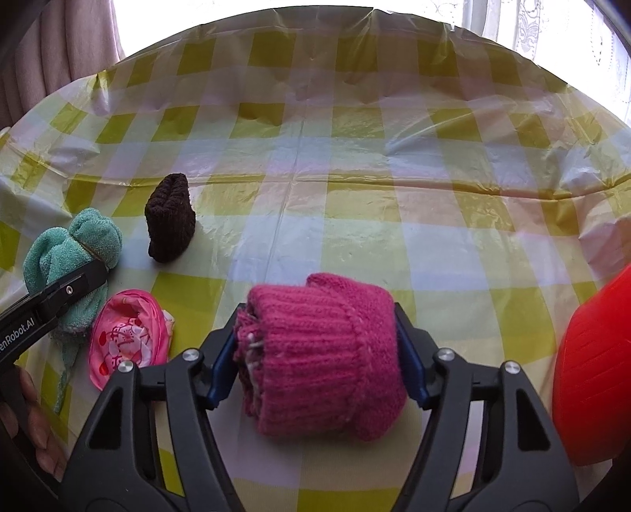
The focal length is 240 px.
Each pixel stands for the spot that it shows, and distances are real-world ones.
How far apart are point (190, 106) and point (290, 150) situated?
164 millimetres

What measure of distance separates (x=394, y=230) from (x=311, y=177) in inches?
3.34

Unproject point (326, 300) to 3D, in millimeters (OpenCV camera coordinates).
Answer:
(3, 20, 84)

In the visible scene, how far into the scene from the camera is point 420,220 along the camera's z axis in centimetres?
16.9

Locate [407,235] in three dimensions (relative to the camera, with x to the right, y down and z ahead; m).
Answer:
(0.061, -0.006, 0.161)

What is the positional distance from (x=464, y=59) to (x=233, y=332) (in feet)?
1.22

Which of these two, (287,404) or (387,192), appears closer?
(287,404)

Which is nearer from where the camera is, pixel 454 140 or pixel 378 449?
pixel 378 449

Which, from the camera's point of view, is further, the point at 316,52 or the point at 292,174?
the point at 316,52

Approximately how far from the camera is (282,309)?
0.07 meters

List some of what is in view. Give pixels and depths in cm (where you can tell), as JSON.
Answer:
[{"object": "pink knitted hat", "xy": [316, 355], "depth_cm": 6.9}, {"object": "pink printed pouch", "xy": [127, 334], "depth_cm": 8.9}, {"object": "orange-red container", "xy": [591, 374]}]

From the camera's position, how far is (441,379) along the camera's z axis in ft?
0.21

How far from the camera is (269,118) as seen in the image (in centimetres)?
25.0

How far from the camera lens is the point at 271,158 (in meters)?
0.22

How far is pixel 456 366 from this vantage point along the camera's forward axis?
2.54 inches

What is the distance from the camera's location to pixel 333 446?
8.2 cm

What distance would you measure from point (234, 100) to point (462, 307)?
31.4cm

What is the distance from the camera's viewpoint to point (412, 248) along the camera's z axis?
0.502ft
